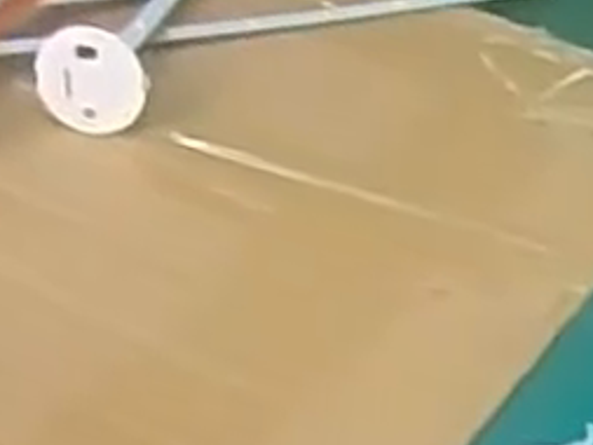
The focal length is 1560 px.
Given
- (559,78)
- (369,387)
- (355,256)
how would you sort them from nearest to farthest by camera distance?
(369,387), (355,256), (559,78)

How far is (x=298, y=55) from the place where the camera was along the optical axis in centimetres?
59.8

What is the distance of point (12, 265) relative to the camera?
488 mm

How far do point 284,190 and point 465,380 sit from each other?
10.3 cm

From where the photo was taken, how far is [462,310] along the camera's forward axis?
1.598 ft

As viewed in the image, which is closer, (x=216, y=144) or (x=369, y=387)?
(x=369, y=387)

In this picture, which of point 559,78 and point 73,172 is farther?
point 559,78

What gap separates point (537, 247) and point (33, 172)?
0.555ft

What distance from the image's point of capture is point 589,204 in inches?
20.76

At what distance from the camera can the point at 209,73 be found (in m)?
0.576

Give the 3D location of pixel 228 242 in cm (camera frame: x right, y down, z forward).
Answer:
(-2.2, 0.6, 50.7)

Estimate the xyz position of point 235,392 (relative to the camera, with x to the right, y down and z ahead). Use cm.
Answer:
(-1.8, 4.9, 45.3)

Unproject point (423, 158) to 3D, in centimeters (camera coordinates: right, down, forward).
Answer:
(4.4, -2.3, 54.8)

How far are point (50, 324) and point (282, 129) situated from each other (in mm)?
127

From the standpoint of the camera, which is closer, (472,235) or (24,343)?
(24,343)

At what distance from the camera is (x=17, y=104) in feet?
1.784

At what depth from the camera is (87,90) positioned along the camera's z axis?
0.536 metres

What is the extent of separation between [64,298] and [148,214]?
4.9 centimetres

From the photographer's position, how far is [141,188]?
52.5 centimetres

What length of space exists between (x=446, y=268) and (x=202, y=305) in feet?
0.265

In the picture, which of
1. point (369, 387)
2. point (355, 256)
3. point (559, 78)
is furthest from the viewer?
point (559, 78)

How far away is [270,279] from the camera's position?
1.621ft

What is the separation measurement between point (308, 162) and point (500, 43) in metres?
0.113
